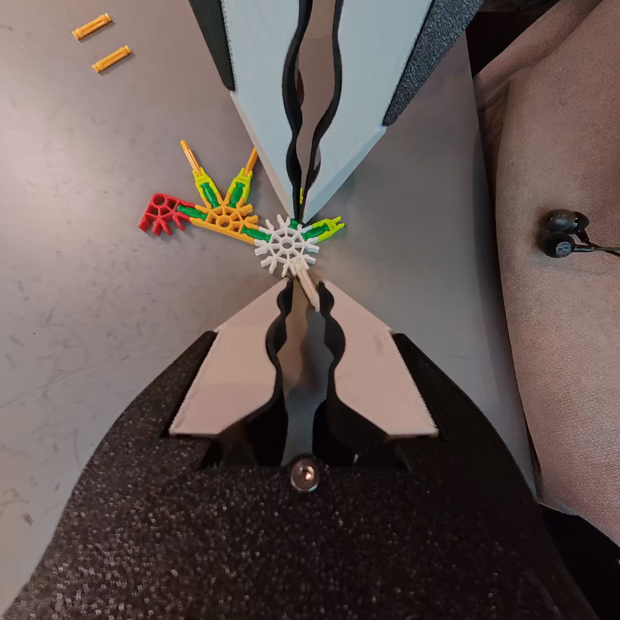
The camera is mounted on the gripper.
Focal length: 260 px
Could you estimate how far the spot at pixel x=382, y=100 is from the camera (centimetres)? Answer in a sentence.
The range from the camera to the spot at pixel x=382, y=100 is 9.5 centimetres.

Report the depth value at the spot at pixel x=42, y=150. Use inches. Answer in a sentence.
From where the picture was taken, the spot at pixel x=42, y=150 is about 5.9 inches away.

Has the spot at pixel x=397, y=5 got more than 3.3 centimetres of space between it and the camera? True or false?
True.

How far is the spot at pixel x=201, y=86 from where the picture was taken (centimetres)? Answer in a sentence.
The distance between the lens and the spot at pixel x=201, y=86 is 17.0 centimetres.

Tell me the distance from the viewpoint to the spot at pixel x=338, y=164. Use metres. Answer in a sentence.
Measured from the camera, the spot at pixel x=338, y=164 is 0.116 metres away.

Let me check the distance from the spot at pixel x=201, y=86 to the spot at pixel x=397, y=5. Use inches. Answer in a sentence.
The real-world distance between the spot at pixel x=201, y=86 and the spot at pixel x=397, y=5 is approximately 5.8 inches.

